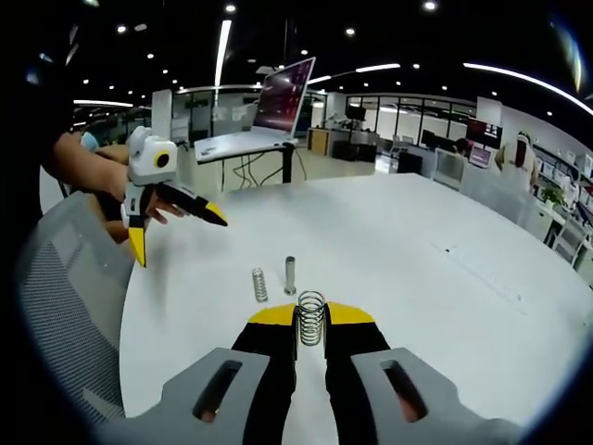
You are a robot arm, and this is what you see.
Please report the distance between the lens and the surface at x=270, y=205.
49.3 cm.
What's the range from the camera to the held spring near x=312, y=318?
11.1 cm.
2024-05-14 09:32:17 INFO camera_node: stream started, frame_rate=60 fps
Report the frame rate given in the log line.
60 fps
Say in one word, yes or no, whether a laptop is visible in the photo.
Yes
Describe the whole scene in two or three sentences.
A gripper with yellow-tipped jaws holds a metal coil spring above a white table, where another spring and a small metal cylindrical part stand. On the left, a person's arm is next to a second gripper with yellow tips, near an open laptop on a stand. Behind the table is an open office with a dark ceiling, bright lights, desks and screens.
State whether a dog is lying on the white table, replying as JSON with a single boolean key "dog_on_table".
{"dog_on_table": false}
